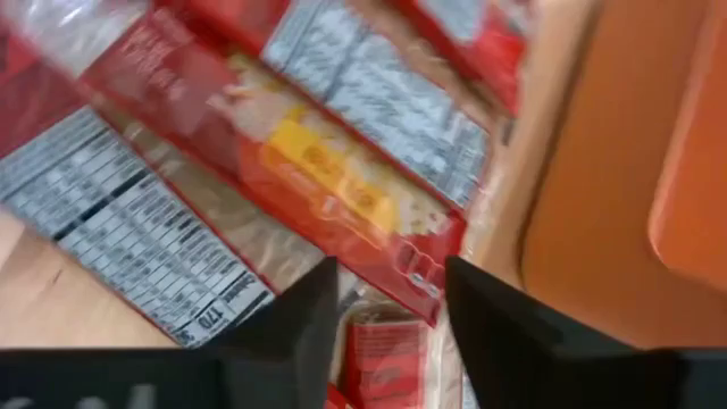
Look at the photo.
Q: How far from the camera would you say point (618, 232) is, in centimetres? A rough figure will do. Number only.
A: 18
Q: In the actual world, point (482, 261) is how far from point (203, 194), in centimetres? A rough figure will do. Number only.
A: 16
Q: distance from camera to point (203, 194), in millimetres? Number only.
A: 133
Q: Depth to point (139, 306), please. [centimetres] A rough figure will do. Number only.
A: 13
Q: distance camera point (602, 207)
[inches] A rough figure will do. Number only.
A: 8
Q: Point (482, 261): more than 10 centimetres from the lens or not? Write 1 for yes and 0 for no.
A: 1
